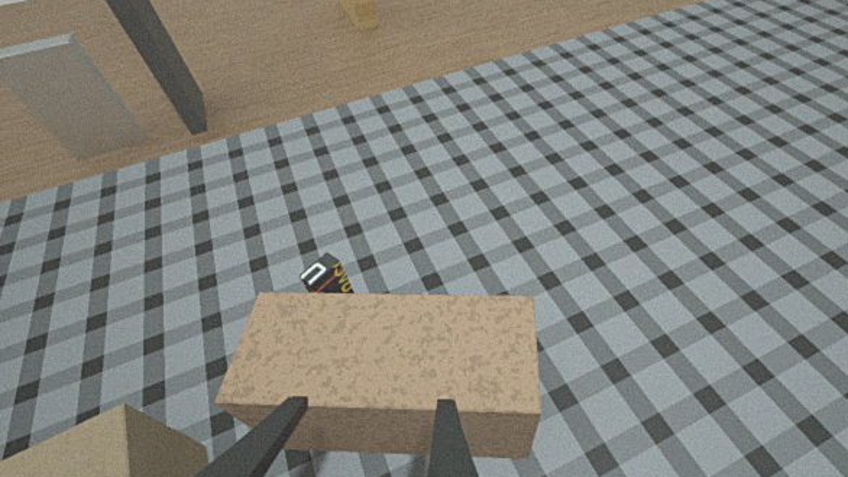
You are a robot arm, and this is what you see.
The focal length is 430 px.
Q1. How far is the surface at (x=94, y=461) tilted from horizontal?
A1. 0 deg

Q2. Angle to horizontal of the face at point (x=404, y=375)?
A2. 0 deg

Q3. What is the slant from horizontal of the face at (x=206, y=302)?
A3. 0 deg

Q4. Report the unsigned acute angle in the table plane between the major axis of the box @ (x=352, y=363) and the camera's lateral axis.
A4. 6 deg

